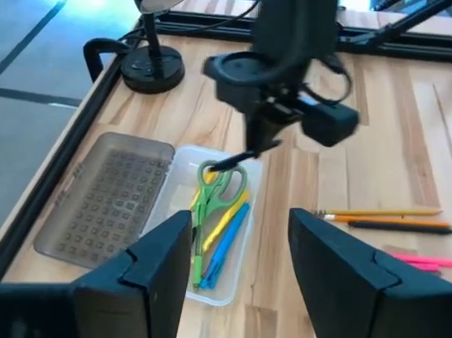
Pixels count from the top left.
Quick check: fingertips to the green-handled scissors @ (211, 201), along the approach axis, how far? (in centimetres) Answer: Roughly 32.6 cm.
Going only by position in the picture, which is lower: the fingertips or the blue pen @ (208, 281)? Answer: The blue pen @ (208, 281) is lower in the picture.
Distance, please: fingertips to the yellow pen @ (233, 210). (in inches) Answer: Around 14.0 in, I'd say.
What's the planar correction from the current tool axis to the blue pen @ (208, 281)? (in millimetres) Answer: The sideways and vertical offset from the gripper's axis to the blue pen @ (208, 281) is 16 mm to the left and 218 mm down.
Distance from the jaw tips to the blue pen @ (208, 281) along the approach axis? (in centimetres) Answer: About 23.8 cm, forward only.
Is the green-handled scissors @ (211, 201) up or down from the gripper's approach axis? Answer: You'd move down.
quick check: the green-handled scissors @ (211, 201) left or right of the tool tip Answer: left
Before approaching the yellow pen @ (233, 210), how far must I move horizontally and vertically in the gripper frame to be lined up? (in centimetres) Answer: Move 1.9 cm to the right and 15.7 cm down.
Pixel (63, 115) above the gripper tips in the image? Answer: Yes.
